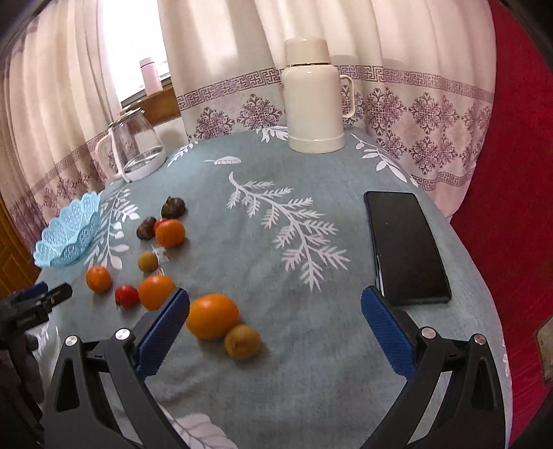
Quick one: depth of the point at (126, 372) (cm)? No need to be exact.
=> about 4cm
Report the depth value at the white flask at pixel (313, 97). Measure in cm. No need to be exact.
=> about 34cm
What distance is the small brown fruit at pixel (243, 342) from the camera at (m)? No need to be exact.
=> about 0.14m
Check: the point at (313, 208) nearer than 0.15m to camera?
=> nope
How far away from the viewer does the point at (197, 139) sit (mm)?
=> about 620mm
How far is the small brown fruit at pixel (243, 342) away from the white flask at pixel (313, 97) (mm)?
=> about 397mm
